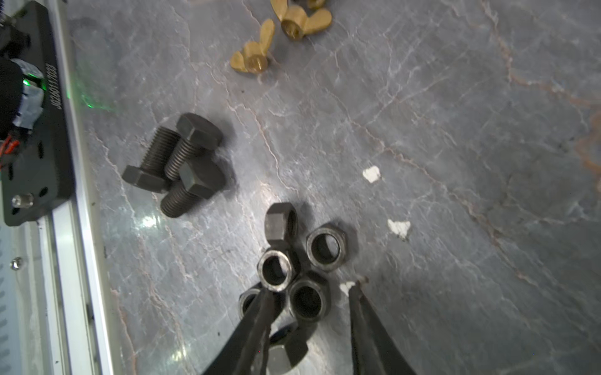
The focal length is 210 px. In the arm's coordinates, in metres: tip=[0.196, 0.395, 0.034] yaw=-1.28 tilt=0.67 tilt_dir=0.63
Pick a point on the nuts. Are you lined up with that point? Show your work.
Nuts: at (294, 269)
Where the gripper would land if lowered straight down: (311, 294)
Gap right in the picture ~ -0.009 m
Gap up in the picture ~ 0.010 m
Picture right, in the arm's axes = (cos(yaw), sin(yaw)) = (cos(-1.28), sin(-1.28)) = (0.287, -0.958)
Picture up, in the arm's axes = (-sin(yaw), cos(yaw)) = (0.958, 0.287)
Move = gap right * picture right + gap up * picture up = -0.009 * (0.287, -0.958) + 0.010 * (0.958, 0.287) = (0.007, 0.011) m
Target = tip + move = (0.196, 0.395) + (0.007, 0.011) = (0.203, 0.406) m
Length of the move = sqrt(0.007**2 + 0.011**2) = 0.013 m
Lined up (within 0.02 m)? 0.013 < 0.02, so yes
